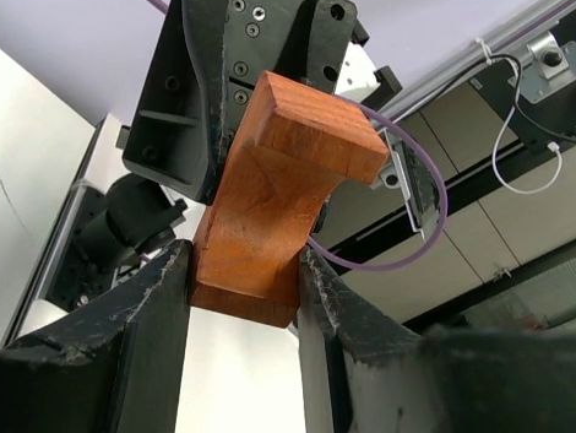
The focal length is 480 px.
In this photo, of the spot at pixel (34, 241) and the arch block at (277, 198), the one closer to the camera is the arch block at (277, 198).
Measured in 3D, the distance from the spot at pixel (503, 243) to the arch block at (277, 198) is 398.5 centimetres.
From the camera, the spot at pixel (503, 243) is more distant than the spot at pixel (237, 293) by 362.4 centimetres.
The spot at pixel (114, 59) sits 71.7 centimetres from the camera.
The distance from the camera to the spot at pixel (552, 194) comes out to 351.4 centimetres.
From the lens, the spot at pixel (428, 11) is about 72.5 centimetres away.
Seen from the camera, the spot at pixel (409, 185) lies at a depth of 79.9 centimetres.
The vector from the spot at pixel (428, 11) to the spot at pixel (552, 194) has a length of 325.7 centimetres.
